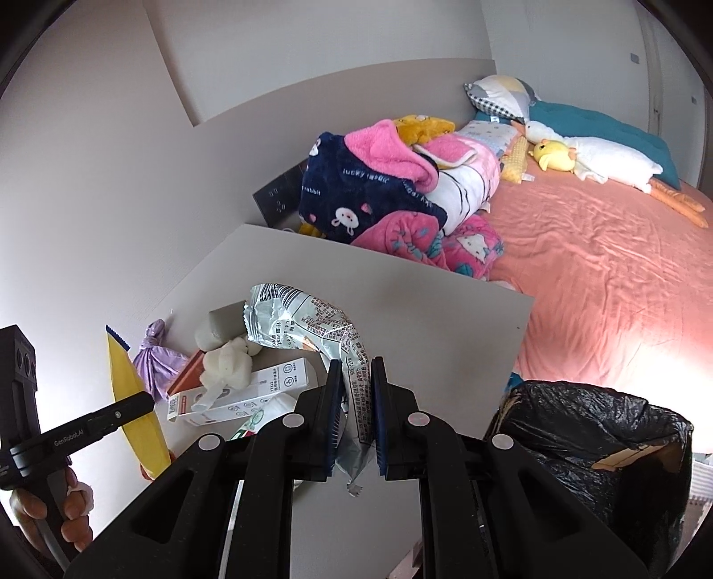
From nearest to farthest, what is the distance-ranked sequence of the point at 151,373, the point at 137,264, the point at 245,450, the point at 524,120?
the point at 245,450 → the point at 151,373 → the point at 137,264 → the point at 524,120

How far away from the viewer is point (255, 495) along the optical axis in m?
0.045

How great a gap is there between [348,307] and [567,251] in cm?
68.0

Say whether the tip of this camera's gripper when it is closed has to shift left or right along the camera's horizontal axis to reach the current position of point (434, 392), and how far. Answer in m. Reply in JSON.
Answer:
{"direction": "right", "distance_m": 0.058}

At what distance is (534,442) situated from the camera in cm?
30.1

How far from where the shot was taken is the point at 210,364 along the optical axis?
20.4 cm

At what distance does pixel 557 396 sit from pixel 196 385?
1.331ft

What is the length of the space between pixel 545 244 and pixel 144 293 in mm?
933

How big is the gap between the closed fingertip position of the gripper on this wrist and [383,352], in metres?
0.105

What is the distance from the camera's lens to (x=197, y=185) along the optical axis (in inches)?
15.39

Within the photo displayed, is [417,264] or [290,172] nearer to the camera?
[417,264]

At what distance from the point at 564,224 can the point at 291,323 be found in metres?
0.886

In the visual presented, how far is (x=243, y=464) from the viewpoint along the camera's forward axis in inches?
2.44

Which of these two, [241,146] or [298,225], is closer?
[241,146]

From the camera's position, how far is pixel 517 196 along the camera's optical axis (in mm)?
788

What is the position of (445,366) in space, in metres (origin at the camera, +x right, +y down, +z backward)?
(0.071, 0.053, -0.207)

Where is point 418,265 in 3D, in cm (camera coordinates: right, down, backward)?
(6.6, -3.7, -28.9)

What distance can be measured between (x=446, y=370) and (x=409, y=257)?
20.3 cm

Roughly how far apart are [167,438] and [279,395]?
0.571ft

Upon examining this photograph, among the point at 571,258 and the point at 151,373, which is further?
the point at 571,258

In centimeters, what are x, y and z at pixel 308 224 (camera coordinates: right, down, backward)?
(-10.2, -15.8, -55.3)

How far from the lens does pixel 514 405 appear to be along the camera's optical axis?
0.841ft

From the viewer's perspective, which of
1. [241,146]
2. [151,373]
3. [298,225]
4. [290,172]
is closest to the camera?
[151,373]

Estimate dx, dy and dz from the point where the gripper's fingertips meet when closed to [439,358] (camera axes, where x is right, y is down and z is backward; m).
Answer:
(0.066, 0.012, -0.085)

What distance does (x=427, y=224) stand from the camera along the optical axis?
400 mm

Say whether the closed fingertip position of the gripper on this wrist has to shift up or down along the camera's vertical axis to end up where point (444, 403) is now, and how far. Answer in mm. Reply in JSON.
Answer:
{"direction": "down", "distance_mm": 41}

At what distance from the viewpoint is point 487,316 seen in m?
0.225
